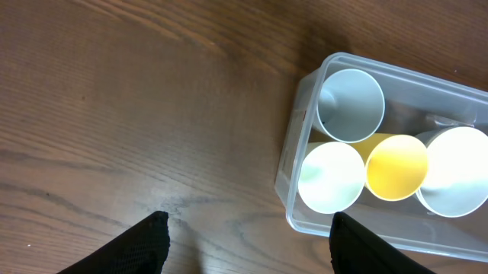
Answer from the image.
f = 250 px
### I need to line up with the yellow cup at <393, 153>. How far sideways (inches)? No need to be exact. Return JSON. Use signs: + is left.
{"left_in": -7}

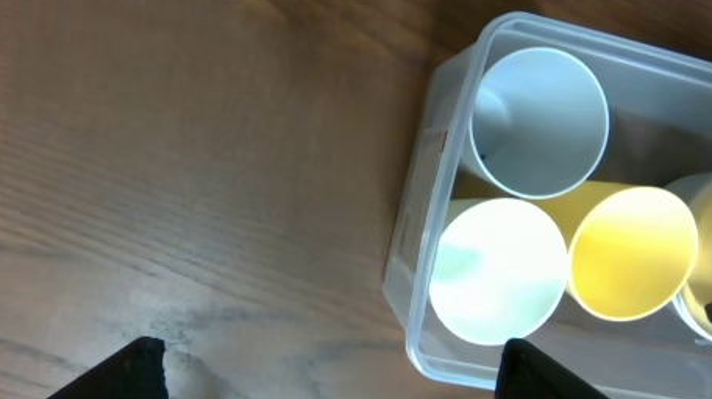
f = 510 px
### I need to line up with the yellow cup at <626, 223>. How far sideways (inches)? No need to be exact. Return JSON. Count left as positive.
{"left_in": -7}

